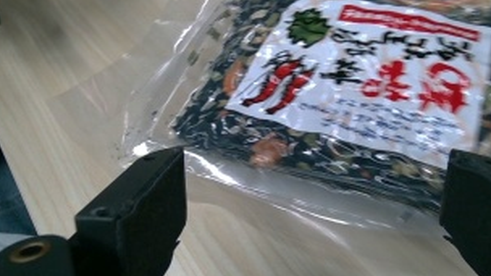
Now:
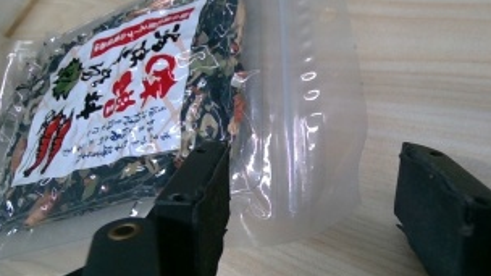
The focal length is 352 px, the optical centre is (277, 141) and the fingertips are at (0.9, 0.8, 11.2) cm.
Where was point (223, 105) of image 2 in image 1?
out of view
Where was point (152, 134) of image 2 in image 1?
[438, 147]
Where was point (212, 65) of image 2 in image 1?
out of view
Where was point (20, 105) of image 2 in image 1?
[227, 21]
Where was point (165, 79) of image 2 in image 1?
[456, 96]
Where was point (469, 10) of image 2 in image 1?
out of view
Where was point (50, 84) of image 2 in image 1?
[281, 21]
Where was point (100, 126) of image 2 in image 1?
[359, 102]
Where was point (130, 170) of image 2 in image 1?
[399, 169]
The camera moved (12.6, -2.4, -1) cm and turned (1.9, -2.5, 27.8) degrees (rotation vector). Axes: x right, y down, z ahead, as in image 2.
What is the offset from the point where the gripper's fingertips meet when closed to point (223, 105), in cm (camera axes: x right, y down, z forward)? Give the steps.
Same point in image 1: out of view, so can't triangulate
Estimated depth ≈ 15.0 cm
Right of the camera = (x - centre x) * depth / focal length = (223 - 277) * 15.0 / 352 = -2.3 cm
Down from the camera = (y - centre y) * depth / focal length = (105 - 141) * 15.0 / 352 = -1.5 cm
From the fingertips = (right, down, depth) - fingertips = (-2.3, -1.5, 15.0) - (0.9, 0.8, 11.2) = (-3.2, -2.3, 3.8) cm
Would the fingertips close on that exact spot? no
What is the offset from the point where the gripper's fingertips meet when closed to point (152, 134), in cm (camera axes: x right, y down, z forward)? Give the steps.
Same point in image 1: (438, 147)
Lens distortion: small
Corrected for the turn = (438, 147) rotated by (-1.9, 2.5, -27.8) degrees = (443, 78)
Shift in x = 443 - 152 = 291 px
Pixels from centre = 443 - 277 = 166 px
Depth = (focal length * move right - pixels from centre * move ahead) / shift = (352 * 12.6 - 166 * (-1)) / 291 = (4435.2 - (-166)) / 291 = 4601.2 / 291 = 15.8 cm
Right of the camera = (x - centre x) * depth / focal length = (152 - 277) * 15.8 / 352 = -5.6 cm
Down from the camera = (y - centre y) * depth / focal length = (134 - 141) * 15.8 / 352 = -0.3 cm
From the fingertips = (right, down, depth) - fingertips = (-5.6, -0.3, 15.8) - (0.9, 0.8, 11.2) = (-6.5, -1.1, 4.6) cm
Would the fingertips close on that exact spot? no
